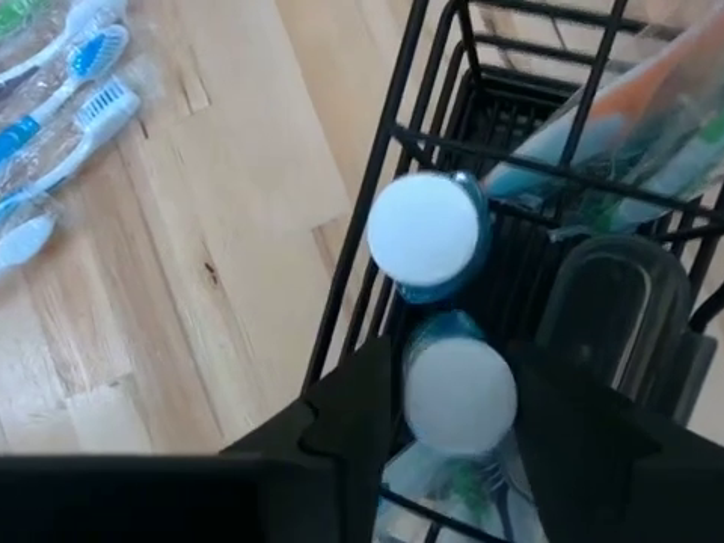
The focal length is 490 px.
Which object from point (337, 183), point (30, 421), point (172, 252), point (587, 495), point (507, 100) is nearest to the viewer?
point (587, 495)

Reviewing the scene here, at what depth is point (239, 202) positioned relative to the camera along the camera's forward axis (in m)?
0.225

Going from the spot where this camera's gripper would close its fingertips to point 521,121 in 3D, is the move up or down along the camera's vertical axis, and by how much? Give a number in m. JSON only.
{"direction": "up", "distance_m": 0.075}

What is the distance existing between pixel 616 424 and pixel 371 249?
54 millimetres

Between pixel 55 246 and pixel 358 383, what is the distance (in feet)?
0.771

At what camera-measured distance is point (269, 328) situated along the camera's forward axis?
222mm

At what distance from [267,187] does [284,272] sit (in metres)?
0.038

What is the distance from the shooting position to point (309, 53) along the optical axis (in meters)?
0.213

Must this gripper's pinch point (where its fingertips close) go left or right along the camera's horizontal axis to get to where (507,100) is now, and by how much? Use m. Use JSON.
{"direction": "right", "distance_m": 0.034}

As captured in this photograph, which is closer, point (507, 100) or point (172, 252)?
point (507, 100)

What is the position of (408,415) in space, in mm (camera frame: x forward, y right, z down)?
(97, 9, 29)

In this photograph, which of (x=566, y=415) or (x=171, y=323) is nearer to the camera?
(x=566, y=415)

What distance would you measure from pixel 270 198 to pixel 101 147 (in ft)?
0.308

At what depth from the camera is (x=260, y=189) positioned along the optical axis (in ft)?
0.728

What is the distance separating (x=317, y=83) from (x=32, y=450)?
0.769ft

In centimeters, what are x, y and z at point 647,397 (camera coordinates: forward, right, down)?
(9.6, 5.9, 2.6)

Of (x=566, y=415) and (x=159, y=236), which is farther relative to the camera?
(x=159, y=236)

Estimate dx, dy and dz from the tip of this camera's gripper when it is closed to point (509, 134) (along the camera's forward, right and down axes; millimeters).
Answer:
(69, 35, -69)

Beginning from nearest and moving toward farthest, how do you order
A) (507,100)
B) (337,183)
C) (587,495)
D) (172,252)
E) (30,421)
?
(587,495), (507,100), (337,183), (172,252), (30,421)

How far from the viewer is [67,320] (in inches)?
10.09

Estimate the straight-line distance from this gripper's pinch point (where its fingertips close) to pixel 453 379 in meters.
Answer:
0.014

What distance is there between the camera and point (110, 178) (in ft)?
0.807

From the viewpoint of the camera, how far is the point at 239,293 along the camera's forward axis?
22.6cm

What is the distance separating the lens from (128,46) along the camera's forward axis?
241 millimetres

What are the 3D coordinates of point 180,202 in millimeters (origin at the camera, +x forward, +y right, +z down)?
(235, -84, -32)

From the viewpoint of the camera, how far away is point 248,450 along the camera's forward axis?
0.204ft

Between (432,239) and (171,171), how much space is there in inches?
7.00
